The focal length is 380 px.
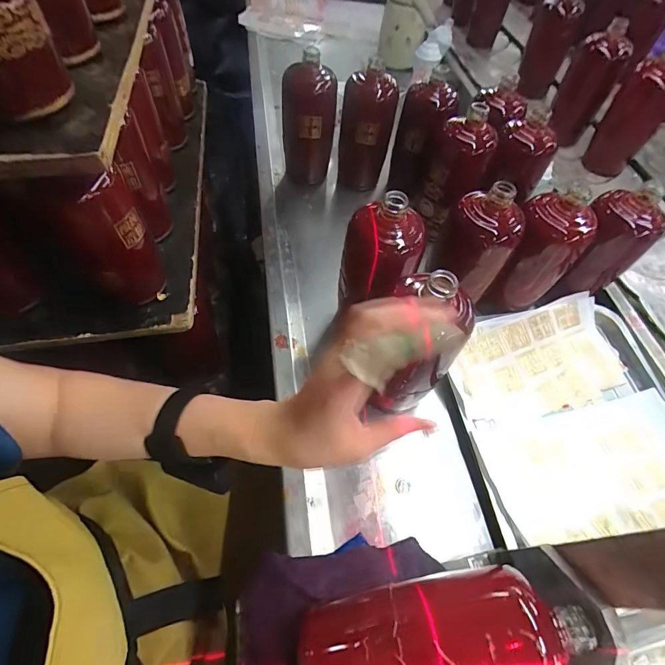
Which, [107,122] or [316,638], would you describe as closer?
[316,638]

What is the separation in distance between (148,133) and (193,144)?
0.448 feet

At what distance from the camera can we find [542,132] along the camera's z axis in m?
0.512

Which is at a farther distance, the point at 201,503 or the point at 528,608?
the point at 201,503

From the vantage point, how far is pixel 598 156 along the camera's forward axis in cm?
68.3

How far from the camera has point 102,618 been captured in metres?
0.212

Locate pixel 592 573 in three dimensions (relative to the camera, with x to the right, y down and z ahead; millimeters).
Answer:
(176, 163, 258)

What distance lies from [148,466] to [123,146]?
386mm

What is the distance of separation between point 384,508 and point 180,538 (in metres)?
0.256

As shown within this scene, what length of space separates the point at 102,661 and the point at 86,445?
0.540 ft

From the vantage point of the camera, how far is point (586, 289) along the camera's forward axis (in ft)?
1.679

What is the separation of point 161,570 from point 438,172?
23.36 inches

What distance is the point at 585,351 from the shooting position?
0.497 metres

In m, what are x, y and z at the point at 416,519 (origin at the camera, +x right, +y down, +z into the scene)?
(0.086, 0.190, 0.389)

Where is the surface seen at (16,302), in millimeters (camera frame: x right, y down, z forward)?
(-359, -34, 433)

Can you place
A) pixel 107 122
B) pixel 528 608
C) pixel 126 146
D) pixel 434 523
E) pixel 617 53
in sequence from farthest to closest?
1. pixel 617 53
2. pixel 126 146
3. pixel 434 523
4. pixel 107 122
5. pixel 528 608

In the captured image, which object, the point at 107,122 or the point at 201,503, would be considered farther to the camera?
the point at 201,503

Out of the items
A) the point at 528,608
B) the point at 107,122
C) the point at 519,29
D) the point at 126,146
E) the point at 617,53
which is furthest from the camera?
the point at 519,29

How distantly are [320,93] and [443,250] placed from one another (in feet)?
1.050

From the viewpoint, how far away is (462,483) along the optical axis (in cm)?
45.5

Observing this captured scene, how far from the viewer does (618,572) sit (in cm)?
24.0

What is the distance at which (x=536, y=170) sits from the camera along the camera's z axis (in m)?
0.542

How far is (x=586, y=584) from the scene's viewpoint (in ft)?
0.858
